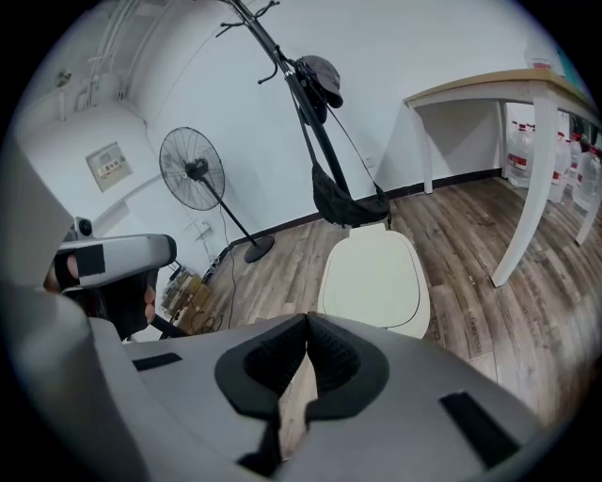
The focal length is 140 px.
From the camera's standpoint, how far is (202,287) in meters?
1.51

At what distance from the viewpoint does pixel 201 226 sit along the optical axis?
6.123ft

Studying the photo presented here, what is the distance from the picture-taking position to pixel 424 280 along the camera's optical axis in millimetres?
235

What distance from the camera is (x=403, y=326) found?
0.663 feet

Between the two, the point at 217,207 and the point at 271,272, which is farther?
the point at 217,207

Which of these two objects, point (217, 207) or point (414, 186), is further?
point (217, 207)

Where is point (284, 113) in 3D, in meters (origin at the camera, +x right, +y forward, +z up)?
(-0.150, 0.947, 1.083)

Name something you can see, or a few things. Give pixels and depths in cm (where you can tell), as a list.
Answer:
- hanging bag (346,203): 54.2 cm
- trash bin (376,276)

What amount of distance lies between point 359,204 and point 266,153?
3.717 feet

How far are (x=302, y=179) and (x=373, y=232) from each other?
1.11 metres

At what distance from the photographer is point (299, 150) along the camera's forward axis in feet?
3.73

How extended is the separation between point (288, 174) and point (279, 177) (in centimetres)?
9.7

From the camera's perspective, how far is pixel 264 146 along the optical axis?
3.844ft

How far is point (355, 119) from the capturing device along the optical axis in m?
0.86

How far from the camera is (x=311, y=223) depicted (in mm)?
1573

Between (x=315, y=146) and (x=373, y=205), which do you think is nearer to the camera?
(x=373, y=205)

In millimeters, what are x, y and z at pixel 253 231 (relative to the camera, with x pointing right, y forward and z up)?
(-683, 1933, 174)

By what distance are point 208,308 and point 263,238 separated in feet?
3.46
